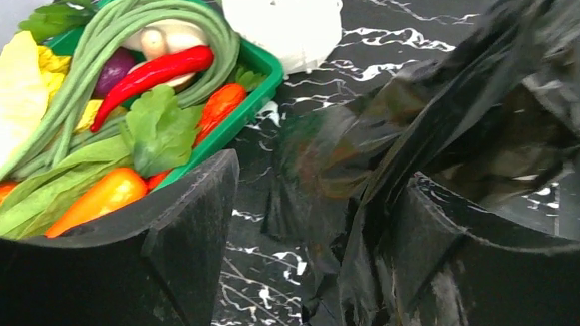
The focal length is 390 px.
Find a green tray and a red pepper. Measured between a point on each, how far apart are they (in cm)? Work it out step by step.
Green tray: at (262, 62), depth ~ 44.7 cm
Red pepper: at (162, 69), depth ~ 43.5 cm
Gap in the image plane ~ 11.1 cm
Depth gap = 44.7 - 43.5 = 1.2 cm
Total distance = sqrt(gap in the image plane**2 + depth gap**2) = sqrt(11.1**2 + 1.2**2) = 11.2 cm
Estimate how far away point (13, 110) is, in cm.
39.3
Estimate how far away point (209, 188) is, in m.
0.112
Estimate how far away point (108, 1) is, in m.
0.480
